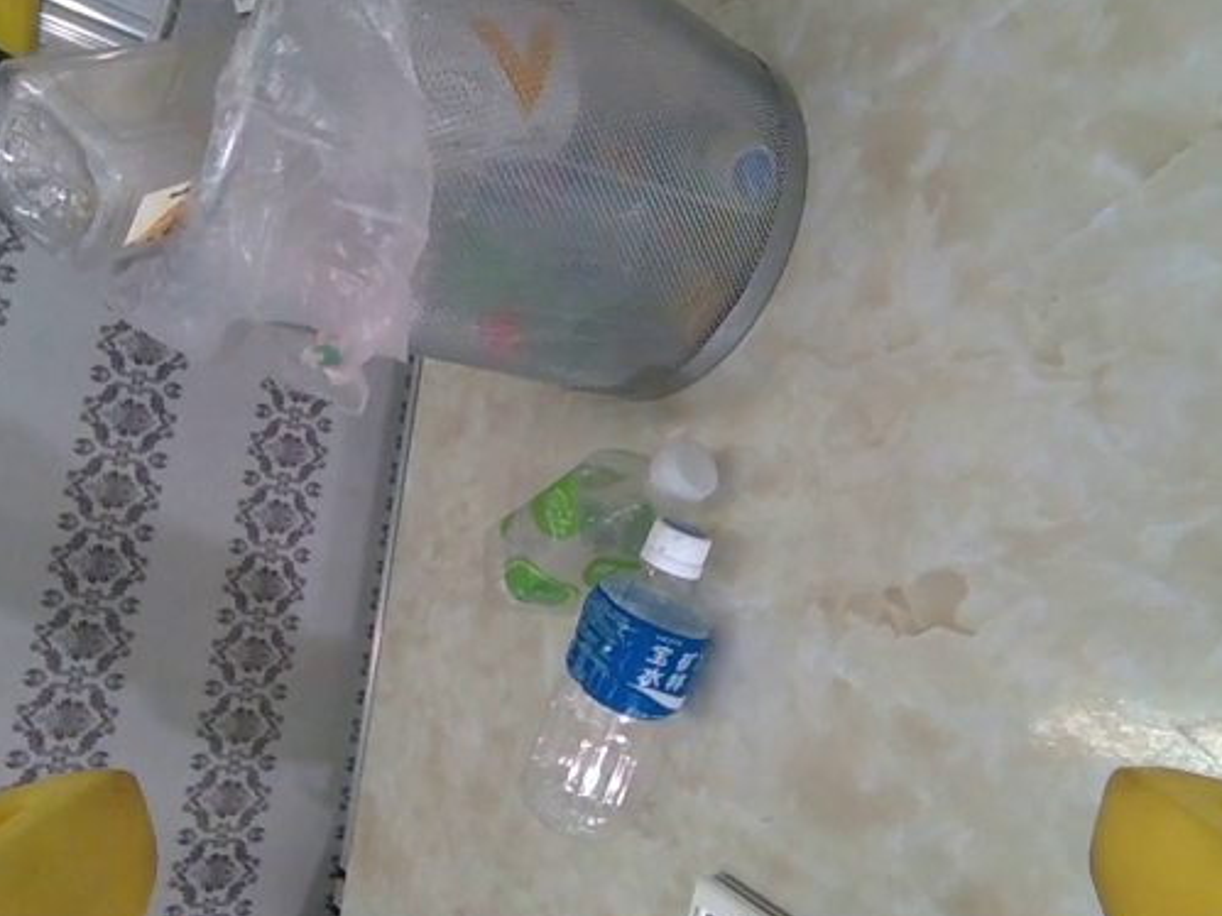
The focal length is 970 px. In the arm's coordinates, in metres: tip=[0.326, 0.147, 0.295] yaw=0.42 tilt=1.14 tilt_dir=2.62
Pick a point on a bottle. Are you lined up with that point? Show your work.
Bottle: at (642, 638)
Spot straight below the gripper: right of the picture
Gap right in the picture ≈ -0.271 m
Gap up in the picture ≈ 0.085 m
Picture right, in the arm's axes = (cos(yaw), sin(yaw)) = (cos(0.42), sin(0.42)) = (0.913, 0.408)
Picture up, in the arm's axes = (-sin(yaw), cos(yaw)) = (-0.408, 0.913)
Move = gap right × picture right + gap up × picture up = -0.271 × (0.913, 0.408) + 0.085 × (-0.408, 0.913) = (-0.282, -0.033) m
New position = tip + move = (0.326, 0.147) + (-0.282, -0.033) = (0.044, 0.114) m
Length of the move = √((-0.282)² + (-0.033)²) = 0.284 m
Lined up (within 0.02 m)? 0.284 ≥ 0.02, so no
